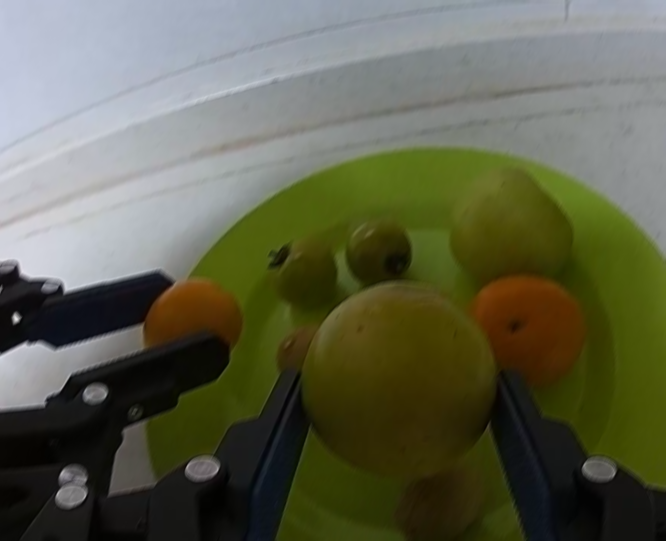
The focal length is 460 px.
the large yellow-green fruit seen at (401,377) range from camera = 9.2cm
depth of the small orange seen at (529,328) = 13.6cm
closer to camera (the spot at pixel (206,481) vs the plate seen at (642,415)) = The spot at pixel (206,481)
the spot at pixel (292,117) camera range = 29.9cm
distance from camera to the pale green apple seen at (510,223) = 15.8cm
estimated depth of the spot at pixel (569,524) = 6.2cm
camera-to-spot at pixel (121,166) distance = 32.2cm
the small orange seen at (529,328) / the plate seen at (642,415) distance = 5.4cm
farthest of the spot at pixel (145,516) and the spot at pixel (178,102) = The spot at pixel (178,102)
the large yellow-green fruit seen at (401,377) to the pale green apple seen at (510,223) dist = 9.1cm
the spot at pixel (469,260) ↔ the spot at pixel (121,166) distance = 27.2cm
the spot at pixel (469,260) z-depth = 17.3cm
